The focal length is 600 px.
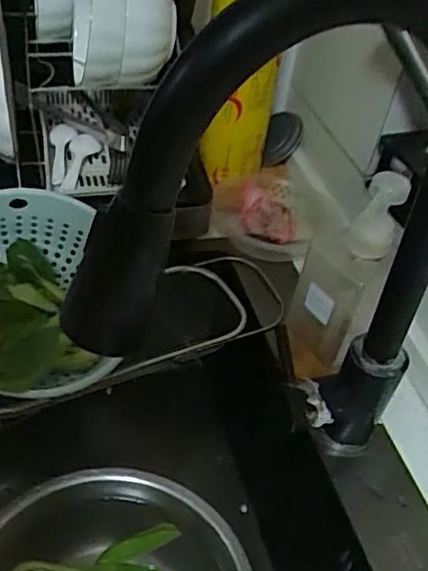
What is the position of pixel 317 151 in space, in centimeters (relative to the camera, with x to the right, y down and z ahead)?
(14.4, -18.4, 87.2)

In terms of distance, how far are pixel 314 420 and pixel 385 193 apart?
7.47 inches

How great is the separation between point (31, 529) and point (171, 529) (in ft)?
0.47

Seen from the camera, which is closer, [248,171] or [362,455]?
[362,455]

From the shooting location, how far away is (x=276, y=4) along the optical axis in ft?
0.86

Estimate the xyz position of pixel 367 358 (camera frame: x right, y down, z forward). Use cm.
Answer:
(12.4, 6.0, 48.8)

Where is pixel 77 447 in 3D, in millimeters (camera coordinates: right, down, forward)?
(-181, 216, 771)

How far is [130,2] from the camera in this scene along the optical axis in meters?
0.63

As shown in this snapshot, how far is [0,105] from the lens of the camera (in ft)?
2.07

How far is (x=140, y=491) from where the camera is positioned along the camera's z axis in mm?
602

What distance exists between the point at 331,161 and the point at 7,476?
608mm

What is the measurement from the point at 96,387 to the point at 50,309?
0.09 meters

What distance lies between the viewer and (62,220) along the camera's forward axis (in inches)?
24.99

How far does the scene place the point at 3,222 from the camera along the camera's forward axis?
623 millimetres

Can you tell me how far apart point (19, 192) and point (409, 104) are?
42.1 centimetres

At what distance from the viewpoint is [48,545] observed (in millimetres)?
590

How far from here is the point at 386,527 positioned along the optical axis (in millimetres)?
504

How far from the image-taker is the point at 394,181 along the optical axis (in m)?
0.47

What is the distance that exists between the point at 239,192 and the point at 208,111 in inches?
22.12

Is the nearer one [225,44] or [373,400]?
[225,44]

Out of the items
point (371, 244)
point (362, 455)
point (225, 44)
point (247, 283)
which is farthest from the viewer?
point (247, 283)

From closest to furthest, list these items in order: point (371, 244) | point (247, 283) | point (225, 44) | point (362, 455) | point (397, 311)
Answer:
1. point (225, 44)
2. point (397, 311)
3. point (371, 244)
4. point (362, 455)
5. point (247, 283)
